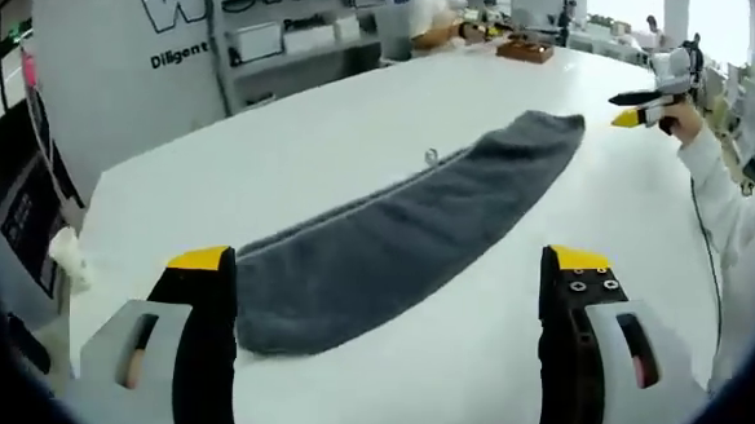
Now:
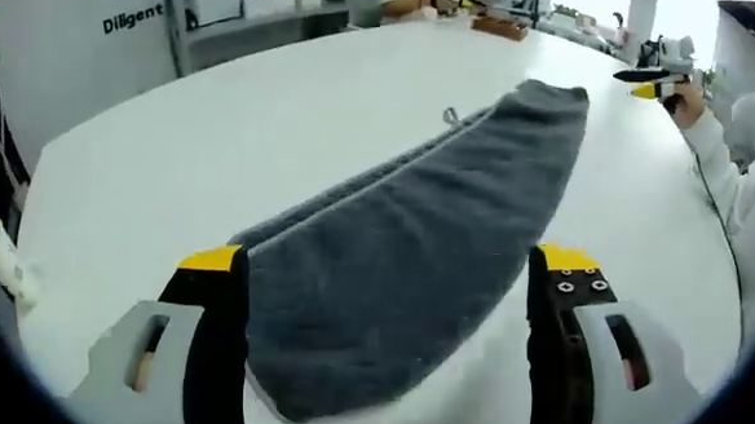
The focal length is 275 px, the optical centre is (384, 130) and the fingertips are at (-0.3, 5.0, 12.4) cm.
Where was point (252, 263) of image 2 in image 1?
[243, 267]
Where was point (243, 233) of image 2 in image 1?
[250, 244]
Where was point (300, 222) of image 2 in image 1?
[289, 238]
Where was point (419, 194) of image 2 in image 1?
[378, 223]
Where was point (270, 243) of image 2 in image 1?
[262, 252]
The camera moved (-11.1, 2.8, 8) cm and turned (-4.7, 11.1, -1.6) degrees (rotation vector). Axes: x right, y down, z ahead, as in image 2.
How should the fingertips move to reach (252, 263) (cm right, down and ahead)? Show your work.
Same point in image 1: (243, 267)
Lens distortion: too large to triangulate
Estimated depth: about 17.5 cm
Right of the camera: about -10.1 cm
Down from the camera: about 10.2 cm
From the fingertips = (right, down, depth) - fingertips = (-10.1, 10.2, 17.5) - (-0.3, 5.0, 12.4) = (-9.8, 5.2, 5.1) cm
Between the fingers? no
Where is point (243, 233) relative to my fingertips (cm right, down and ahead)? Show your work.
Same point in image 1: (250, 244)
Lens distortion: too large to triangulate
Estimated depth: about 20.7 cm
Right of the camera: about -12.4 cm
Down from the camera: about 9.0 cm
From the fingertips = (right, down, depth) - fingertips = (-12.4, 9.0, 20.7) - (-0.3, 5.0, 12.4) = (-12.1, 4.0, 8.3) cm
Between the fingers? no
